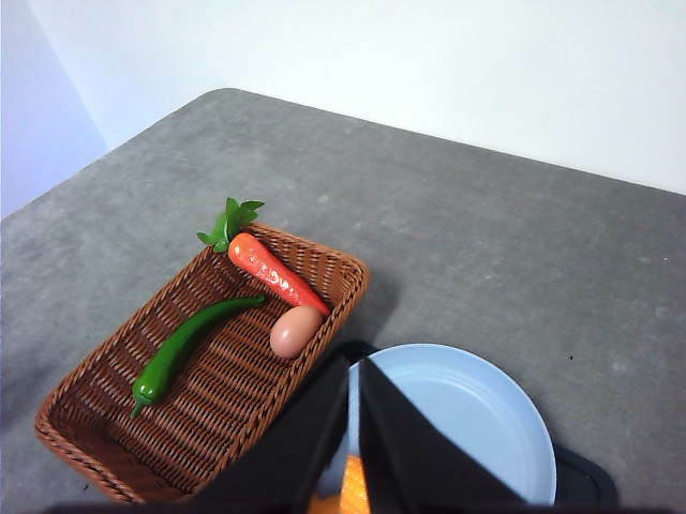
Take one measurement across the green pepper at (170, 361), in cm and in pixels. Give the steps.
True size: about 14.2 cm
Opposite edges: (133, 396), (239, 298)
Apparent size = sqrt((239 - 133)^2 + (396 - 298)^2) = 144 px
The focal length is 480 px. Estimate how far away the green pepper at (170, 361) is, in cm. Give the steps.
Depth = focal length * true size / apparent size = 480 * 14.2 / 144 = 47.3 cm
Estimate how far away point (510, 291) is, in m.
0.534
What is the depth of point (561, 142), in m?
0.661
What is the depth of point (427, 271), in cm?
57.2
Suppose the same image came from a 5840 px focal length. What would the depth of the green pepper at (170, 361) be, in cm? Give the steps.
Depth = focal length * true size / apparent size = 5840 * 14.2 / 144 = 575.9 cm
